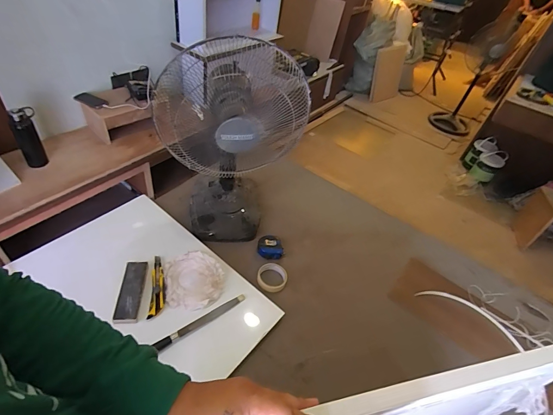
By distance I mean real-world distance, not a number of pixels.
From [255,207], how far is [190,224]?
235 mm

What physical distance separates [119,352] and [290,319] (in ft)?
2.094

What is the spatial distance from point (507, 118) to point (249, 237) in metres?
1.962

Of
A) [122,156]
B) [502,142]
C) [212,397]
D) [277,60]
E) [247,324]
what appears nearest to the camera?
[212,397]

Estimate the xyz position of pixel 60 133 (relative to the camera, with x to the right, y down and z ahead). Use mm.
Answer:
(-1160, -396, 1646)

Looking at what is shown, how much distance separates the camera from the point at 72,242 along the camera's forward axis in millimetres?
941

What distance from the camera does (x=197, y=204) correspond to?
3.624ft

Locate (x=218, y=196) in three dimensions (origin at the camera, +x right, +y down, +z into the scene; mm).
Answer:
(-206, -39, 1109)

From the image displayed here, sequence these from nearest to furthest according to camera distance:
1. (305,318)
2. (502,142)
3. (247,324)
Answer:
(247,324) → (305,318) → (502,142)

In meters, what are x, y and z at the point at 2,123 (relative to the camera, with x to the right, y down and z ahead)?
(-1.187, -0.364, 1.314)

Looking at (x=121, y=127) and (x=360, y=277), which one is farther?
(x=121, y=127)

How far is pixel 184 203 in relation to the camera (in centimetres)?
111.8

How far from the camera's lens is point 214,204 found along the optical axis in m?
1.094

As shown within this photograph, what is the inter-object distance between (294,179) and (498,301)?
2.543ft

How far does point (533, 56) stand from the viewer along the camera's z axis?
2.172m

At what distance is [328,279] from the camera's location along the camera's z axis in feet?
3.360

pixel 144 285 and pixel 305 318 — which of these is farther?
pixel 305 318

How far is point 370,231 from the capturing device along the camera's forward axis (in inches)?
45.02

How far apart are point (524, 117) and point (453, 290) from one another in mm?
1590

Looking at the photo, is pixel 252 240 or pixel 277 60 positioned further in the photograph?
pixel 252 240

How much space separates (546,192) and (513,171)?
326mm

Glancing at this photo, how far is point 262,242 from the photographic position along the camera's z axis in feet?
3.402

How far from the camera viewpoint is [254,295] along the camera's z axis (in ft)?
2.922
